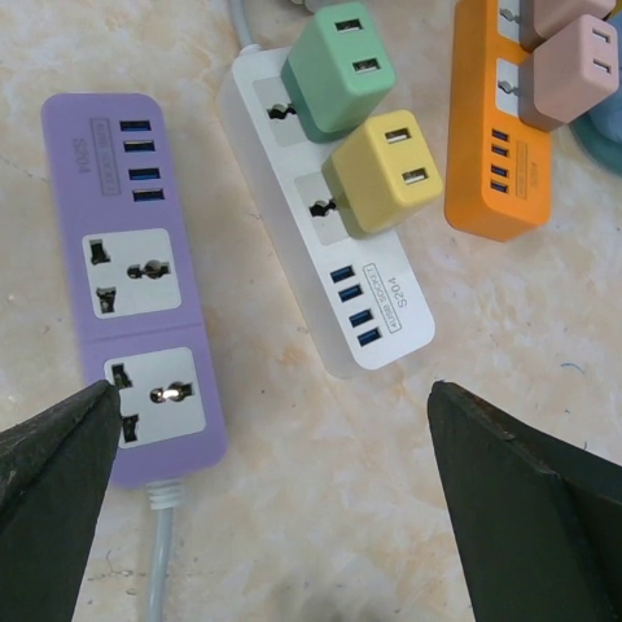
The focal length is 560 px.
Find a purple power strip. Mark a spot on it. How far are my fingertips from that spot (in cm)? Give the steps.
Where the fingertips would meet: at (278, 392), depth ≈ 14.9 cm
Purple power strip: at (112, 165), depth ≈ 22.6 cm
Ahead = object depth − fingertip depth = 22.6 − 14.9 = 7.7 cm
Right of the fingertips ≈ -6.9 cm
Down from the fingertips ≈ -8.1 cm
Distance = √(ahead² + right² + down²) = √(7.7² + (-6.9)² + (-8.1)²) = 13.1 cm
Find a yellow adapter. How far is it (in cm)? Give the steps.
Position in the image: (382, 175)
Edge pixels: (360, 126), (402, 221)
Size in the image = √((402 − 360)² + (221 − 126)²) = 104 px
Actual size ≈ 4.1 cm
Depth = focal length × actual size / size in the image = 560 × 4.1 / 104 = 22.1 cm
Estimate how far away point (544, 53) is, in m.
0.30
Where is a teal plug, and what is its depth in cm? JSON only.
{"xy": [336, 71], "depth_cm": 22.3}
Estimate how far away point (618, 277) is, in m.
0.37
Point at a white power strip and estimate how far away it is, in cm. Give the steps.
Position in the image: (351, 277)
Edge pixels: (255, 53), (388, 364)
Size in the image = √((388 − 255)² + (364 − 53)²) = 338 px
Actual size ≈ 15.7 cm
Depth = focal length × actual size / size in the image = 560 × 15.7 / 338 = 26.0 cm
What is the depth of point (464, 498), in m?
0.12
